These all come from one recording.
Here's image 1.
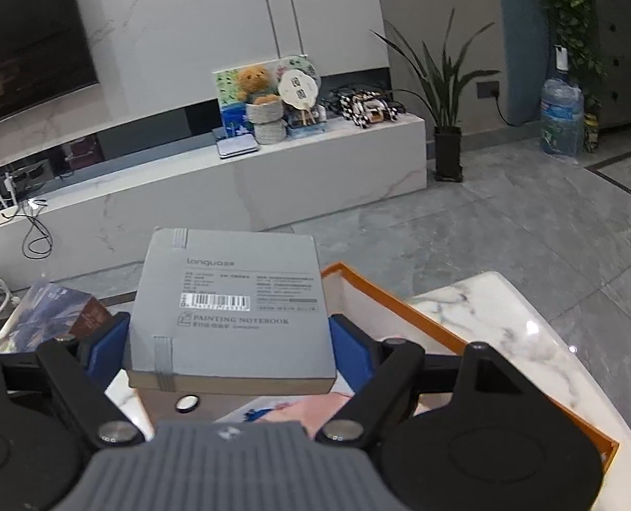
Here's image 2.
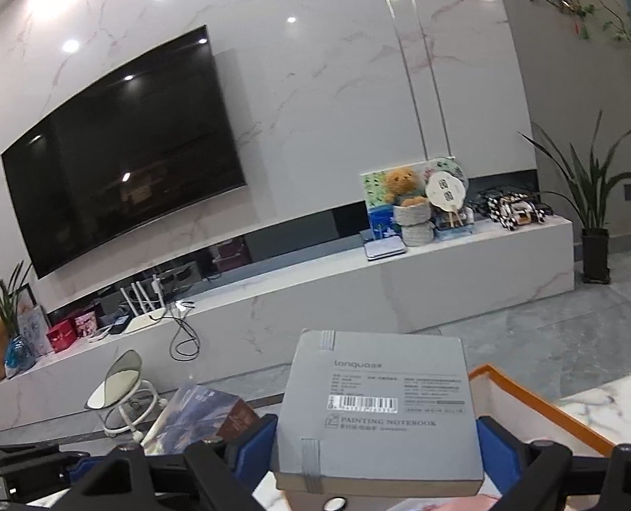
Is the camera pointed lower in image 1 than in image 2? yes
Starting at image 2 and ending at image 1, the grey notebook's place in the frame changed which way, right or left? left
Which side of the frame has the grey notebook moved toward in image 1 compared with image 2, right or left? left
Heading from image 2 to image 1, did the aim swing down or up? down
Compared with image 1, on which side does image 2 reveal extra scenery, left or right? left
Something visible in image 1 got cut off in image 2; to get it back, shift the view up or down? down
